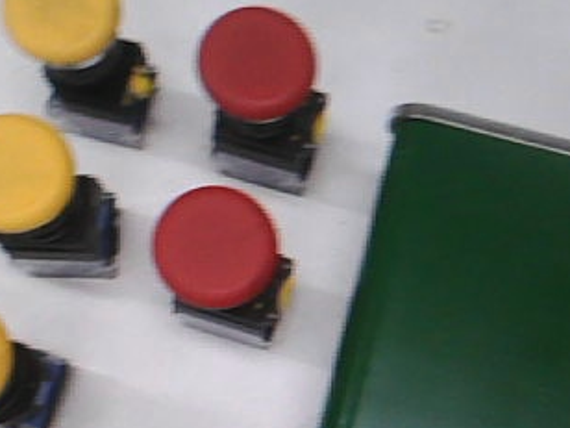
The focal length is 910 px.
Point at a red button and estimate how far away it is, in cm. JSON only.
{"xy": [258, 63], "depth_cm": 28.2}
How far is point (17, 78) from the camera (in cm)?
36.4
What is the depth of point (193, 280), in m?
0.27
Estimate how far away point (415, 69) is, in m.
0.36
